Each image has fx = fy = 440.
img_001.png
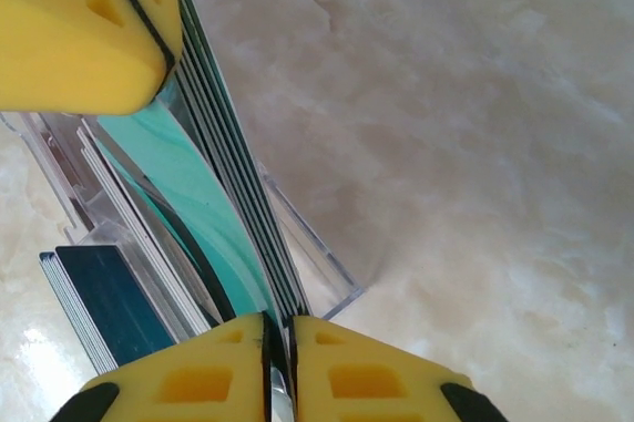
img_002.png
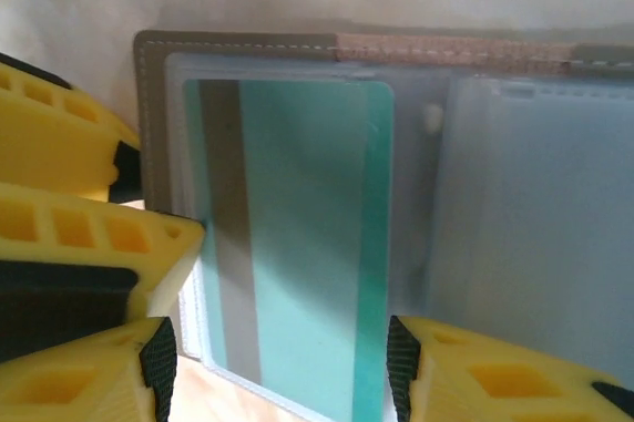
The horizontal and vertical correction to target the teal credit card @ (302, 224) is zero centimetres right and two centimetres up.
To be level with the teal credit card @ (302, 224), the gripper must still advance two centimetres.
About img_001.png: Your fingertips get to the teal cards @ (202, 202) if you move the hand two centimetres left, three centimetres up and one centimetre forward.
